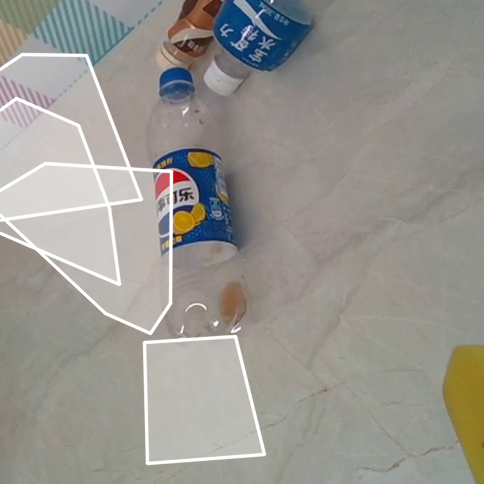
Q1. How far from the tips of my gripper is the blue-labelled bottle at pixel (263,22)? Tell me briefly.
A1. 0.303 meters away.

